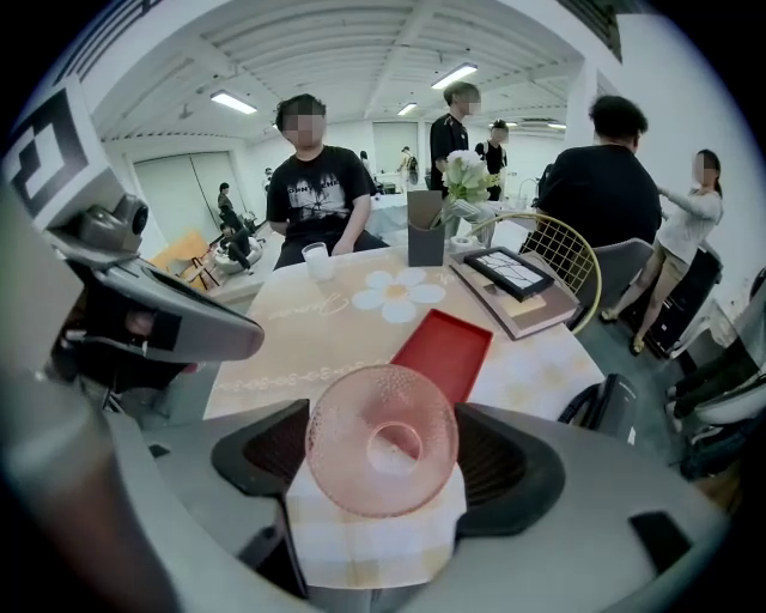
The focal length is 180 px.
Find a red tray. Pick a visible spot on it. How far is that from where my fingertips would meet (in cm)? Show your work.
Where the fingertips would meet: at (372, 396), depth ≈ 10.7 cm
Red tray: at (442, 351), depth ≈ 24.1 cm
Forward = object depth - fingertip depth = 24.1 - 10.7 = 13.4 cm
Right of the fingertips ≈ 8.9 cm
Down from the fingertips ≈ 0.3 cm
Straight-line distance = √(forward² + right² + down²) = √(13.4² + 8.9² + 0.3²) = 16.1 cm
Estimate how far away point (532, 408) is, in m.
0.17
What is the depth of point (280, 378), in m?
0.23
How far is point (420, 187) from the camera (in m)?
4.33
